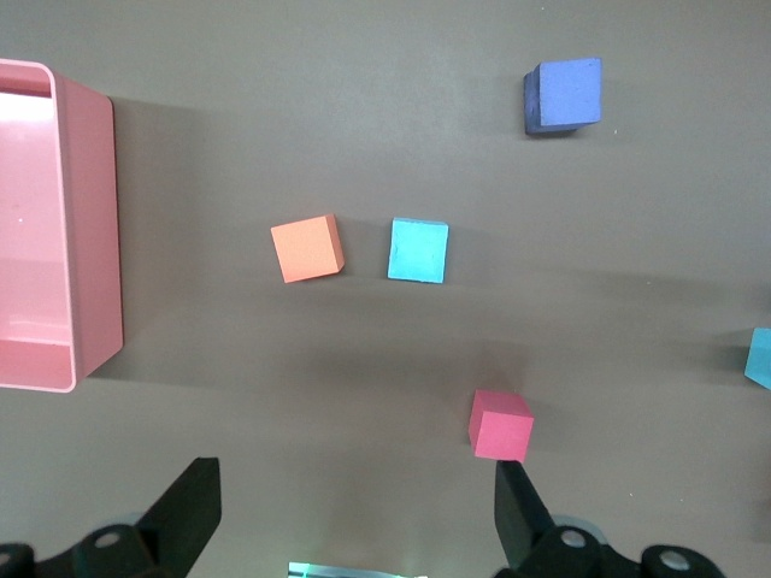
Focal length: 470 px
Between the blue block at column 563, row 90 and the image centre, which has the smaller pixel x-coordinate, the object or the centre? Answer in JSON. -> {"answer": "the centre"}
If a cover slid in from the right edge of the image, would the sky-blue block at column 418, row 241 be hidden before or after the blue block at column 563, row 90? Answer in JSON. -> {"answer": "after"}
